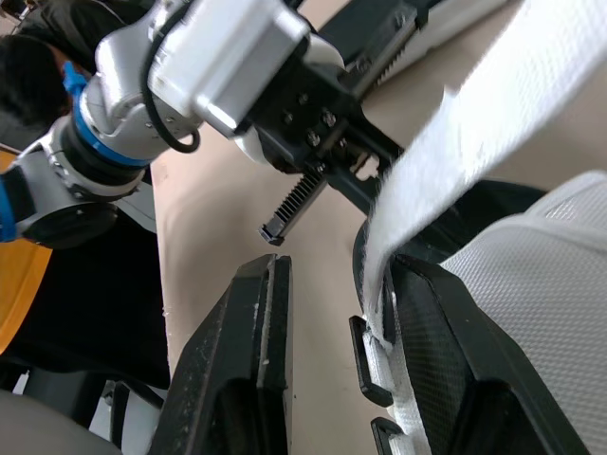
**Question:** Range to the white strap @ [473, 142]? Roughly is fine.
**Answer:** 7 cm

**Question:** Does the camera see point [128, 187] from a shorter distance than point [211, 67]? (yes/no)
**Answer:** no

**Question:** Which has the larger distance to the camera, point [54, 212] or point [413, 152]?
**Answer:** point [54, 212]

